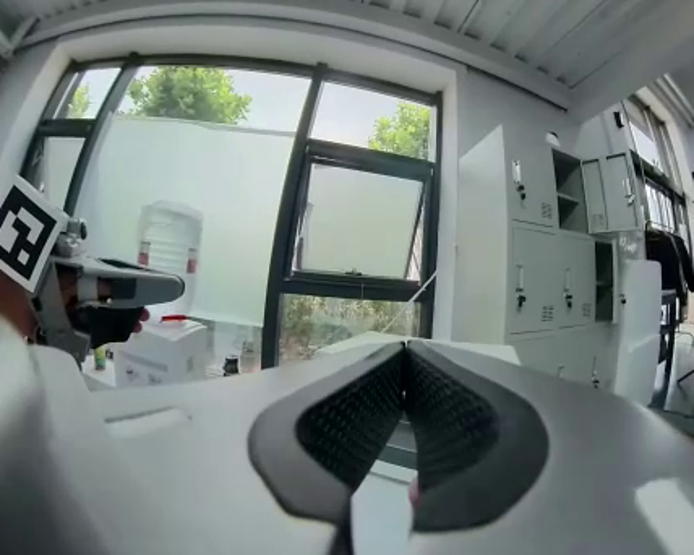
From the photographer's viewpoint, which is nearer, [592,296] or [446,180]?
[592,296]

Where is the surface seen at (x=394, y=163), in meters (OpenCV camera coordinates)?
(0.290, -0.733, 1.449)

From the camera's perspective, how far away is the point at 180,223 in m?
0.920

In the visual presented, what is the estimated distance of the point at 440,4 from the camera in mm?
881

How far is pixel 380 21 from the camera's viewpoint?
1.013 metres

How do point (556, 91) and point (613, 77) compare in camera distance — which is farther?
point (556, 91)

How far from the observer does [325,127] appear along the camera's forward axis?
1.474 meters

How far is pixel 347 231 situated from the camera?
1.592 meters

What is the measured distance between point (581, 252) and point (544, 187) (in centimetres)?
36.9

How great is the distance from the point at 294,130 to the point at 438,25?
1256mm

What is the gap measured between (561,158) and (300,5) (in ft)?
5.898

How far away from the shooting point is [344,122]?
4.860 ft

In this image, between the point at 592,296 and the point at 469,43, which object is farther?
the point at 469,43

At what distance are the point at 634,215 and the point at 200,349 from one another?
203.4 centimetres

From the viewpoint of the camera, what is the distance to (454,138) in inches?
47.52

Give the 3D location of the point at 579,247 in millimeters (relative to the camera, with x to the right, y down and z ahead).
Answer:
(1045, -87, 808)

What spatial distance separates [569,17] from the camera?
57.3 centimetres

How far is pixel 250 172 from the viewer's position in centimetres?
144.0

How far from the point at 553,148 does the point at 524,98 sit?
917 millimetres

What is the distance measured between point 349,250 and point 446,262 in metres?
0.631

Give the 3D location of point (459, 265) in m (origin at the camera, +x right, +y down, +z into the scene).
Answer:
(0.555, -0.047, 1.143)
